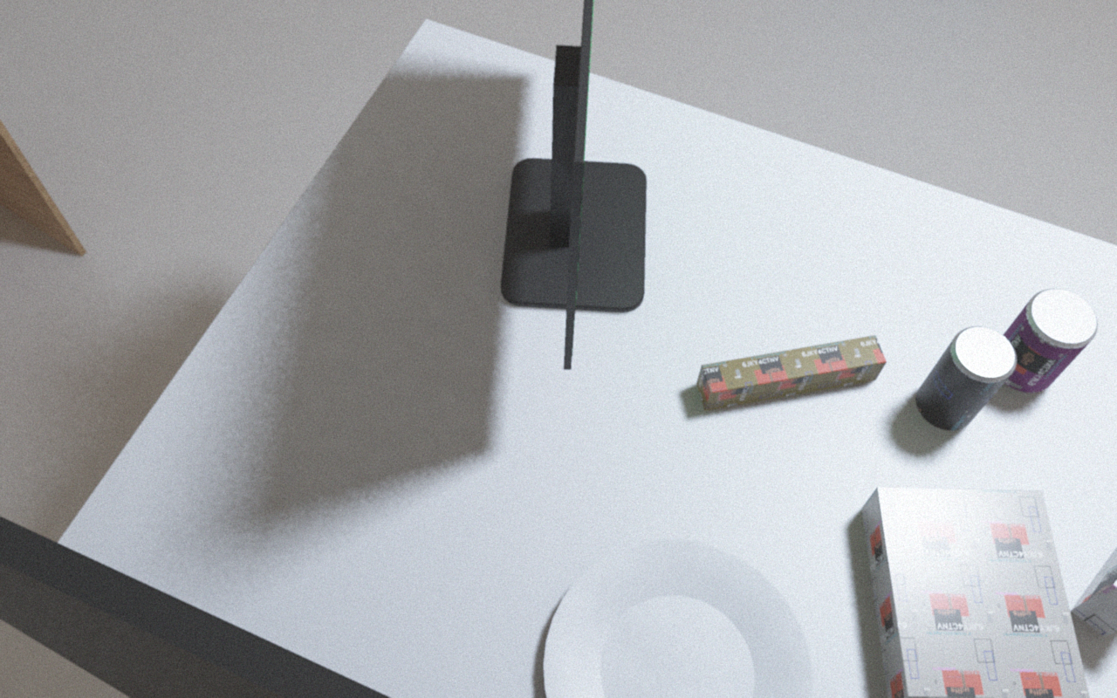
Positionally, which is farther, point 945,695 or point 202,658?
point 945,695

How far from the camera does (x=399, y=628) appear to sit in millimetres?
1025

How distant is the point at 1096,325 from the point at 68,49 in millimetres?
2388

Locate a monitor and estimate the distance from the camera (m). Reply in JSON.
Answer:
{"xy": [601, 214], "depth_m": 1.271}

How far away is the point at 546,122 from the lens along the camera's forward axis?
1356 mm

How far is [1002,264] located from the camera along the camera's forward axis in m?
1.257

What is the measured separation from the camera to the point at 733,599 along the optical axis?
1.037 metres

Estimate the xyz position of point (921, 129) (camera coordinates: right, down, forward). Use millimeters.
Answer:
(859, -520, 2458)

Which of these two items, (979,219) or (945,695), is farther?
(979,219)

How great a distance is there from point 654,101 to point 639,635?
0.709 metres

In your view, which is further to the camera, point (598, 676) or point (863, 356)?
point (863, 356)

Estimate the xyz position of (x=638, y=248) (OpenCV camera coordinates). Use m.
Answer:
(0.096, -0.121, 1.247)

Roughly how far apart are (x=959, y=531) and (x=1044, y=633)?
0.117m

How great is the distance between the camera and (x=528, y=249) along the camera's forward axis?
1.243 meters

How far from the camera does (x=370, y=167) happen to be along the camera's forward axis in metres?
1.314

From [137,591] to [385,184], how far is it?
0.853 m

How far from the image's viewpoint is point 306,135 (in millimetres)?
2413

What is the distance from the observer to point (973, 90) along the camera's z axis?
99.36 inches

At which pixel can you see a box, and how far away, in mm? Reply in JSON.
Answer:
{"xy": [790, 372], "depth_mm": 1127}
